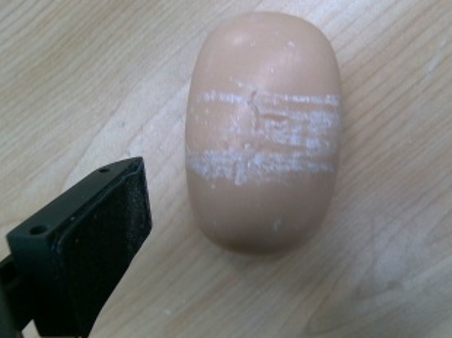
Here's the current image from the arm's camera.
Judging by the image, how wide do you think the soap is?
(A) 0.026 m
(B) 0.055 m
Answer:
B
